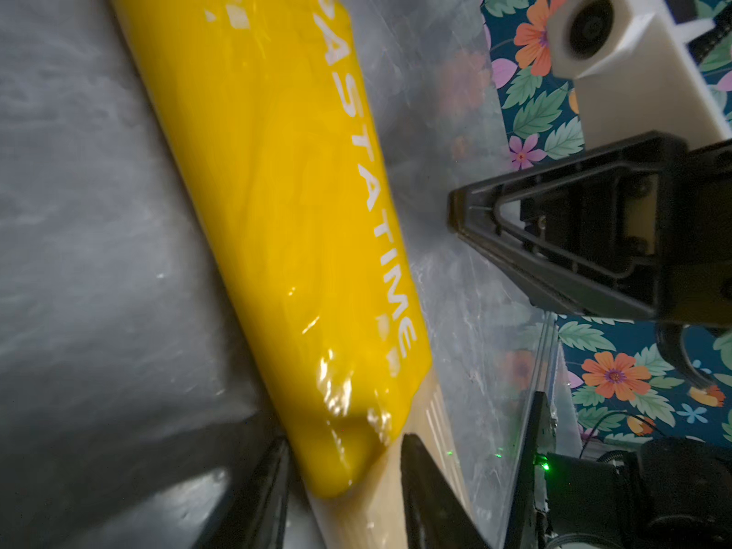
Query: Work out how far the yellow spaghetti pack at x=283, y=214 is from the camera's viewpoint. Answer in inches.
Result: 3.3
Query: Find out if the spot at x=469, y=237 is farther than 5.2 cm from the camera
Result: yes
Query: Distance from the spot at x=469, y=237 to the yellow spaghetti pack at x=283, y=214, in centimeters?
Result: 7.5
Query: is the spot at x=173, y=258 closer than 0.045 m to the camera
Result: no
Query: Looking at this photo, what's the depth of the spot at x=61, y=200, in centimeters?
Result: 6.4
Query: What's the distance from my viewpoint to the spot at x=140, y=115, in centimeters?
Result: 7.9
